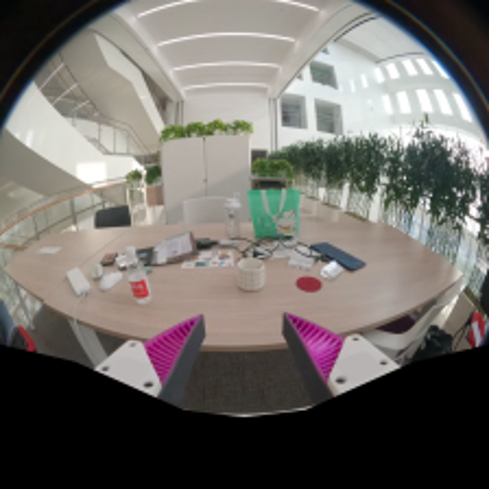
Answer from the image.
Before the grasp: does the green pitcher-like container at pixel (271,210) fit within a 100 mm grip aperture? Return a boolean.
False
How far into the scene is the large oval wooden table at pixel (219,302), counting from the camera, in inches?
20.6 in.
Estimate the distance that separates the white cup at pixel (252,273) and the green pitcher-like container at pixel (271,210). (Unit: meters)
0.449 m.
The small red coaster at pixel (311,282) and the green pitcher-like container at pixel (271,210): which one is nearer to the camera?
The small red coaster.
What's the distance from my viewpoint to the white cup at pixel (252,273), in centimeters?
55.4 cm.
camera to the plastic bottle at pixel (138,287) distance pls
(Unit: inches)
18.5 in.
